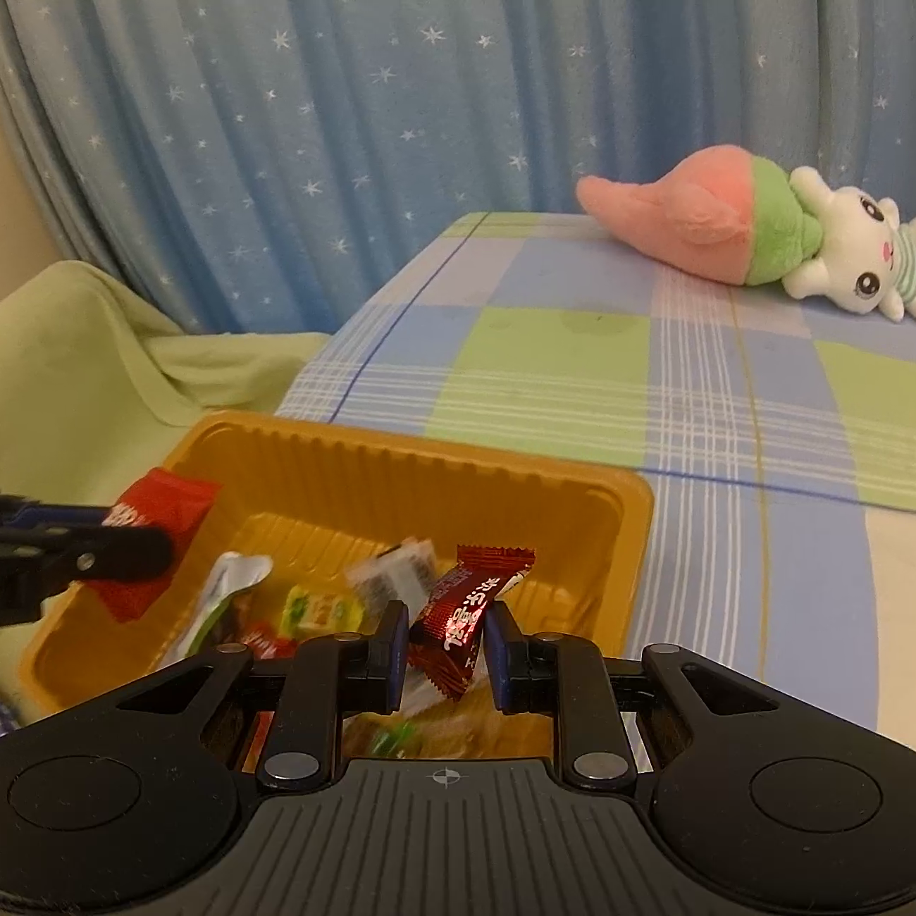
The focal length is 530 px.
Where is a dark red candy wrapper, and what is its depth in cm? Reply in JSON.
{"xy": [444, 640], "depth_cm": 13.6}
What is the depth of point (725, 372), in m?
0.345
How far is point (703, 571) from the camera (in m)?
0.250
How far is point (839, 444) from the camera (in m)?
0.279
